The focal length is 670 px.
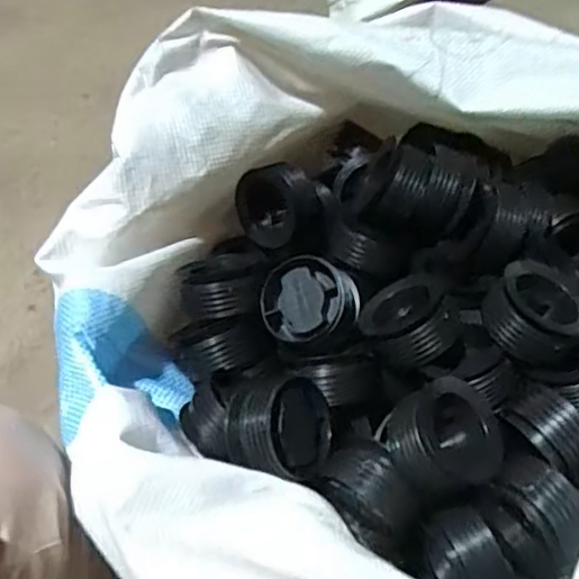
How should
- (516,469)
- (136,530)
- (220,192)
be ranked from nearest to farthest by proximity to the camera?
(136,530), (516,469), (220,192)

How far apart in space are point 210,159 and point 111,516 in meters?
0.241

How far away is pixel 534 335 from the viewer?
0.395m

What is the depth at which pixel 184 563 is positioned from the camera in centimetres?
30.7

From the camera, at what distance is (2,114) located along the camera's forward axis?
1.198 metres

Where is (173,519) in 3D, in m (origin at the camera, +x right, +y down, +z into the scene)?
(-0.055, 0.111, 0.320)

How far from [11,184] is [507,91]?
88.1cm

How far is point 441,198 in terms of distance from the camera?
0.456m

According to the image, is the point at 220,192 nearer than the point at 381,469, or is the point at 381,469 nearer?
the point at 381,469

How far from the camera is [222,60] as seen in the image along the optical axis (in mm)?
460

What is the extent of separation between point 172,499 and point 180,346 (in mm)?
134

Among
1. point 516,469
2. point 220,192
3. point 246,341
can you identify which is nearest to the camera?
point 516,469

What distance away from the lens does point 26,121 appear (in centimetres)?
116.5

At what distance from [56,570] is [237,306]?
0.610 ft

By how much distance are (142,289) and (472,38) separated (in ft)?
0.899

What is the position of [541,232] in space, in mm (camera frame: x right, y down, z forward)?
(174, -39, 455)

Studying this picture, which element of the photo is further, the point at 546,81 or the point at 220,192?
the point at 220,192

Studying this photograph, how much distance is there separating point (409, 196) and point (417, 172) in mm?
17

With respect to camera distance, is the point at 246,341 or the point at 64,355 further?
the point at 246,341

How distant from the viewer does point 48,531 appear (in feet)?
1.070

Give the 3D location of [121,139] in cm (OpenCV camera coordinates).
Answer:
(-10.7, -9.6, 43.2)

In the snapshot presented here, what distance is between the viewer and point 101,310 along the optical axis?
38.5cm

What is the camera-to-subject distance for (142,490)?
31.8 cm
